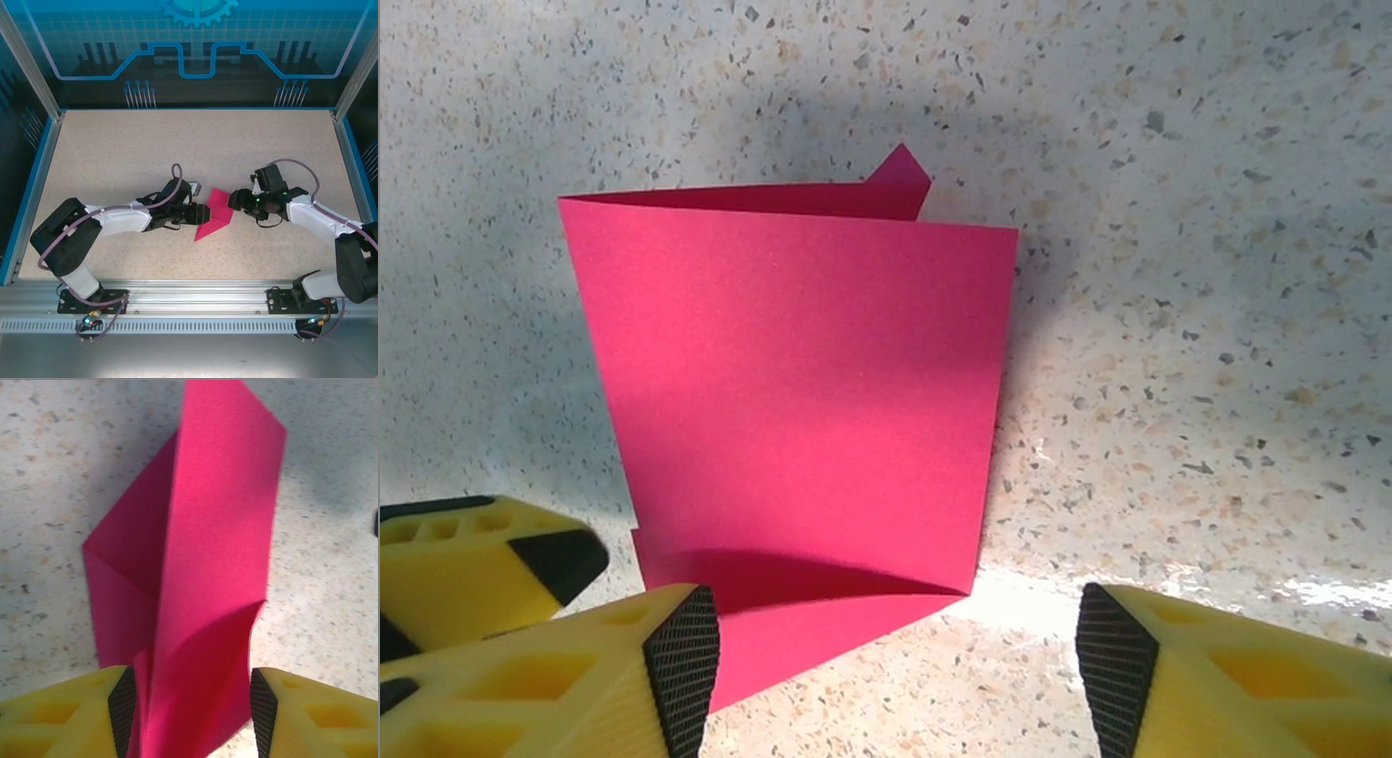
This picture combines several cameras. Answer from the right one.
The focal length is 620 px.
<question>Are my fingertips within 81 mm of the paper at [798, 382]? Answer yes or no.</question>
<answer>Yes.</answer>
